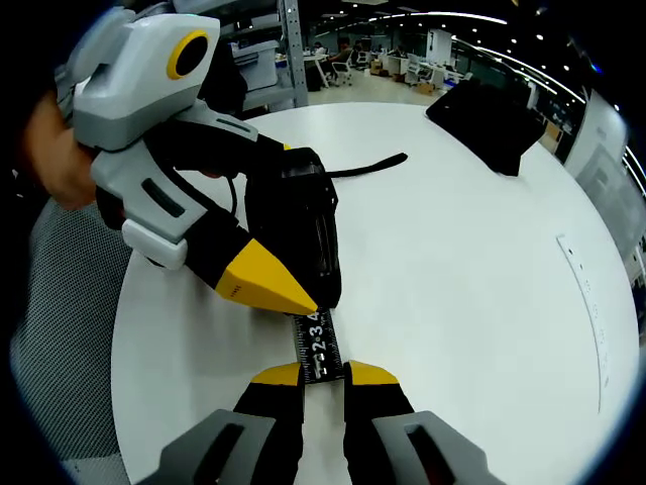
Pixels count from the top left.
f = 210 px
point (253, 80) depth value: 36.5 inches
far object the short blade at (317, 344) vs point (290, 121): point (290, 121)
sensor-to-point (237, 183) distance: 10.1 inches
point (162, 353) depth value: 5.2 inches
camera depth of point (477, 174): 8.9 inches
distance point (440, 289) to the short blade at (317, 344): 4.1 inches
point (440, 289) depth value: 5.9 inches
